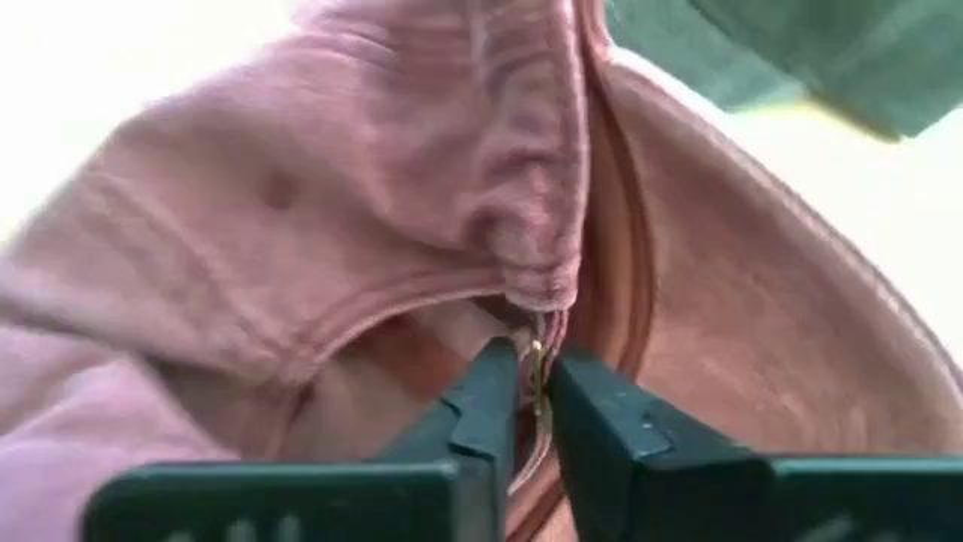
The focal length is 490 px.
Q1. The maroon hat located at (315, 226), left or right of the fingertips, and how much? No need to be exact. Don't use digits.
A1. Left by fifty-three millimetres

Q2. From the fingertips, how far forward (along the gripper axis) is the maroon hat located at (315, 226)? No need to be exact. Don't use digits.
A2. Twenty millimetres

